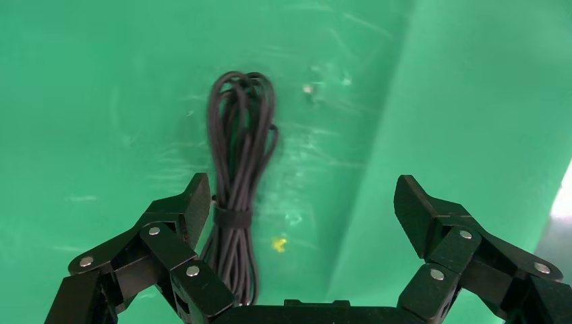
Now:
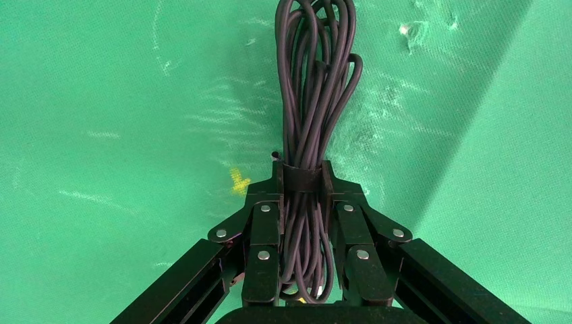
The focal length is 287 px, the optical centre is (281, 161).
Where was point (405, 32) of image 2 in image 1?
[308, 91]
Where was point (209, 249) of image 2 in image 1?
on the gripper
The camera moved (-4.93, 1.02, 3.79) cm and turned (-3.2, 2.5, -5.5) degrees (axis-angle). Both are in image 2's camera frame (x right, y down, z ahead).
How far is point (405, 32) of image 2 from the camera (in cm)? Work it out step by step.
Match in image 1: (308, 91)
Lens distortion: small
With the camera's turn undone = (308, 91) rotated by (3.2, -2.5, 5.5) degrees = (303, 76)
Parallax in x = 303 - 405 = -102 px
Pixels from centre = 303 - 281 = 22 px
Depth = (focal length * move right - pixels from centre * move ahead) / parallax = (287 * (-4.93) - 22 * 3.79) / (-102) = (-1414.91 - 83.38) / (-102) = -1498.29 / (-102) = 14.7 cm
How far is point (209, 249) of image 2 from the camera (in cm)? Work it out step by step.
Match in image 1: it moves with the camera, so can't triangulate
Depth: about 9.7 cm
